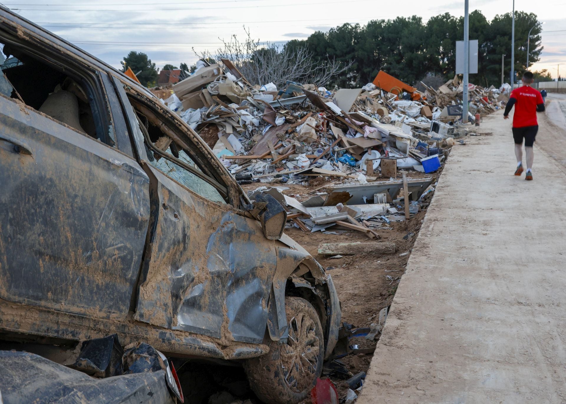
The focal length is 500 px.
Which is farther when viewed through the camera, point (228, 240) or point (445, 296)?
point (445, 296)

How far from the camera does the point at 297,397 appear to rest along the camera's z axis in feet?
11.2

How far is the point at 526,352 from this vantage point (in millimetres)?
3502

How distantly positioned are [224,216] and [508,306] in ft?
9.00

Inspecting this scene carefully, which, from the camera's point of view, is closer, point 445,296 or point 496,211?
point 445,296

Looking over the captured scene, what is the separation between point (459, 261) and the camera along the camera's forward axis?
5367mm

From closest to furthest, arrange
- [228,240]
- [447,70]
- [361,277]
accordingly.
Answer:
[228,240]
[361,277]
[447,70]

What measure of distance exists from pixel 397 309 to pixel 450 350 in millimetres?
771

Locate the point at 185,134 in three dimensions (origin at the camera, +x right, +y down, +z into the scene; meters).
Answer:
(-0.57, -0.40, 2.94)

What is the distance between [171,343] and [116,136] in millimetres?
1014

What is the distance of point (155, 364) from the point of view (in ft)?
6.81

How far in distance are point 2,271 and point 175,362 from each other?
1.46 m

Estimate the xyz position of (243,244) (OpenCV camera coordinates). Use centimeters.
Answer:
(-24, 25, 301)

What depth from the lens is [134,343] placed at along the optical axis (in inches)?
86.3

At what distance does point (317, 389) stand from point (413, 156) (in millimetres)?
12549

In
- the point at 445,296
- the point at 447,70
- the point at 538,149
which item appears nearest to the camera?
the point at 445,296

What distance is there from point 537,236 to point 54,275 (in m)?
5.78

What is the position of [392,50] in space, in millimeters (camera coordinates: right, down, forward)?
(13449, -18626, 61406)

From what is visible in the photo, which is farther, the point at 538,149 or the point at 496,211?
the point at 538,149

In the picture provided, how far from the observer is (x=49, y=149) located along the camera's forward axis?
1830 mm

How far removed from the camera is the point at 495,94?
44.8 metres

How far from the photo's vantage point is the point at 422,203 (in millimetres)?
10219

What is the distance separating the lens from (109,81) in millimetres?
2447
